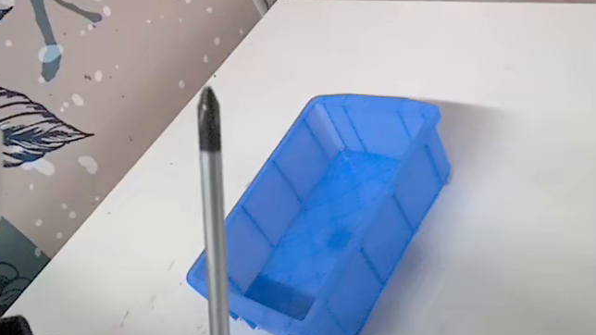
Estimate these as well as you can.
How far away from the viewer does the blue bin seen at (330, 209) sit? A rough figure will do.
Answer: 21in
